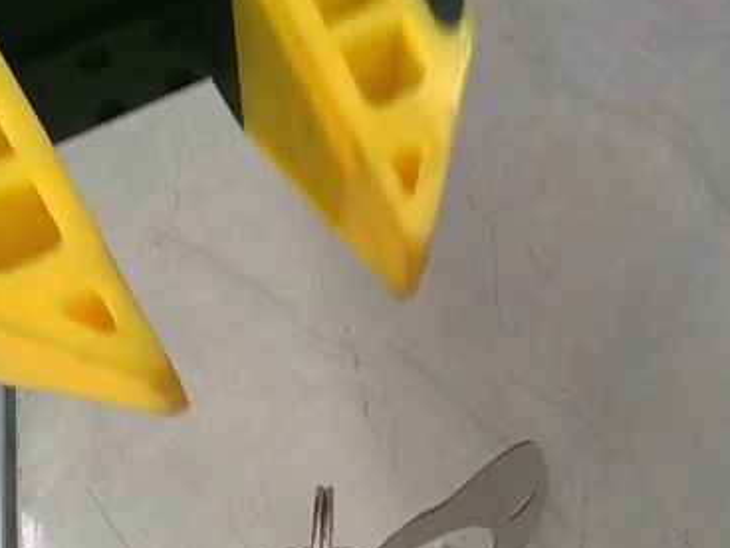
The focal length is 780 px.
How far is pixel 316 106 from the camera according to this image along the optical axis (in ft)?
0.384

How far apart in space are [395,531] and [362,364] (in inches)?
3.06

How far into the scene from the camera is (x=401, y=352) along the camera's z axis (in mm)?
348

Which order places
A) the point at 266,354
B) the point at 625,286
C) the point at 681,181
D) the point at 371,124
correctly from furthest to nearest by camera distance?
the point at 681,181, the point at 625,286, the point at 266,354, the point at 371,124

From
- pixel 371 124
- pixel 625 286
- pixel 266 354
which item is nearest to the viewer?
pixel 371 124

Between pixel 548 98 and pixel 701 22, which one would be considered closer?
pixel 548 98

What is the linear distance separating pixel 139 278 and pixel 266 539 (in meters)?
0.144

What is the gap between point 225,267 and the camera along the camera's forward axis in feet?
1.228

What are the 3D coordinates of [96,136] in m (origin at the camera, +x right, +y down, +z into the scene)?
(-0.150, -0.077, 0.429)

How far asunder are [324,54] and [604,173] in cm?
33.6

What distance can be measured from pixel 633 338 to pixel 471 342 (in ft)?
0.238

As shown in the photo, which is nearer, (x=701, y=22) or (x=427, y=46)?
(x=427, y=46)

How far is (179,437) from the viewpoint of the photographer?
31.9cm

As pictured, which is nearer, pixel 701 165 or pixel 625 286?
pixel 625 286

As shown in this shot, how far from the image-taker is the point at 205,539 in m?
0.293

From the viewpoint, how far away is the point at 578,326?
36.0 centimetres

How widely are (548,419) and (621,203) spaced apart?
0.438 ft

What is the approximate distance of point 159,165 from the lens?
0.415 metres

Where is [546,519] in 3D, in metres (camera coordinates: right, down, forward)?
(0.071, 0.096, 0.304)

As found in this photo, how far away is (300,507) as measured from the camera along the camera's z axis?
30.2 cm

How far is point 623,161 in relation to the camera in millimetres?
425

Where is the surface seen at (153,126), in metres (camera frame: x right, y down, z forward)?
(-0.118, -0.082, 0.434)

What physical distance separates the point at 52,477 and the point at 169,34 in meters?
0.220
